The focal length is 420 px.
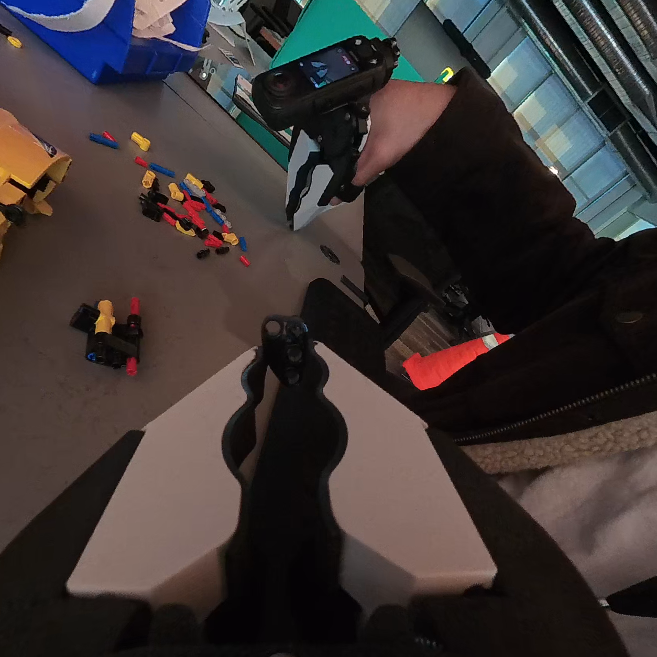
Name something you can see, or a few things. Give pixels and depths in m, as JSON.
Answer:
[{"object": "small black sub-assembly", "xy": [111, 335], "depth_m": 0.202}]

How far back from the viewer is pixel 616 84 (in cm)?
567.6

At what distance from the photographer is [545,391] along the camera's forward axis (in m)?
0.344

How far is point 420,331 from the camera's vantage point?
10.792ft

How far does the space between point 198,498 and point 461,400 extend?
13.72 inches

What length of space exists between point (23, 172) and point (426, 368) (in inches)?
92.16

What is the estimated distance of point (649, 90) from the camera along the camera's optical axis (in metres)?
5.444

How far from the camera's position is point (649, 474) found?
10.44 inches

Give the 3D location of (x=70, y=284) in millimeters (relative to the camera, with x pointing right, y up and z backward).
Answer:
(-142, 22, -226)

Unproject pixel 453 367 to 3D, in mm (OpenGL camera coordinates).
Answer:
(652, -236, -2293)

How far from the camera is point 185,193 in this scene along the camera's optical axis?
0.392m

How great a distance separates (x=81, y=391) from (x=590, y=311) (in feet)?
1.266

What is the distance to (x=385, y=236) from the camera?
1.289 m

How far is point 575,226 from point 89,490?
0.510m

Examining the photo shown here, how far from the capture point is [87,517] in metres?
0.066
